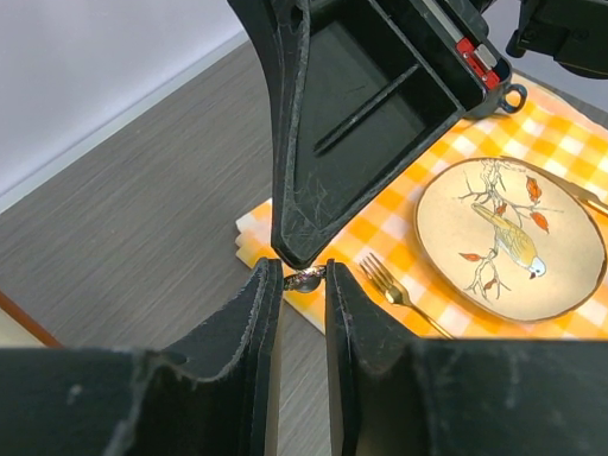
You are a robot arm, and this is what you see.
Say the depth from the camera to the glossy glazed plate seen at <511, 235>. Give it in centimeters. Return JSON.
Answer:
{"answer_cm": 50.1}
